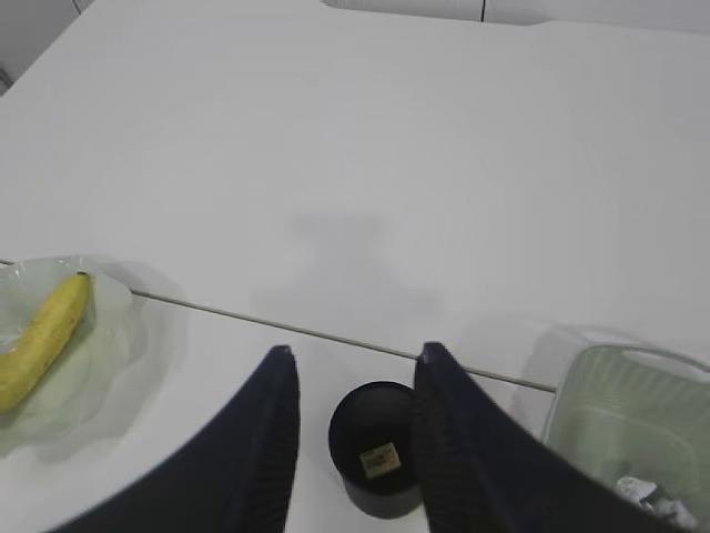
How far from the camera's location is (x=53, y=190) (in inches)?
28.78

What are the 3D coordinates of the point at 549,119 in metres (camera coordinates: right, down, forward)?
(0.251, -0.165, 0.716)

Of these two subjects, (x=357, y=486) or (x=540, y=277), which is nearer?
(x=357, y=486)

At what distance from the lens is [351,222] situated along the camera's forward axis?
652mm

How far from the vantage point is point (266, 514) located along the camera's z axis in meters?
0.08

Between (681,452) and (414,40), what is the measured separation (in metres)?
0.64

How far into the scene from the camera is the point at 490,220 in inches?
24.92

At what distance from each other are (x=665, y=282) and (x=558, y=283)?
0.11m

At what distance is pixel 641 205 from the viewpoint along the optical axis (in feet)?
2.05

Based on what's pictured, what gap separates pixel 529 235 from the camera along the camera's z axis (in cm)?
61.6

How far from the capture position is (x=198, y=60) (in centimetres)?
86.3

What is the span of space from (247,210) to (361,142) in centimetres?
17.6

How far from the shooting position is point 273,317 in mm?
589

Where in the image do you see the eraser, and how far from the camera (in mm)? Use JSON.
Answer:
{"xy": [379, 458], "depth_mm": 477}

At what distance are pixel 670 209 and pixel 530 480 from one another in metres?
0.64

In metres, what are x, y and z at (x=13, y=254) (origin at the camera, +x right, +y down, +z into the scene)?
(-0.421, 0.011, 0.673)

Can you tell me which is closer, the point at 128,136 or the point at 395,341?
the point at 395,341

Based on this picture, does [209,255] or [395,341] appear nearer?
[395,341]
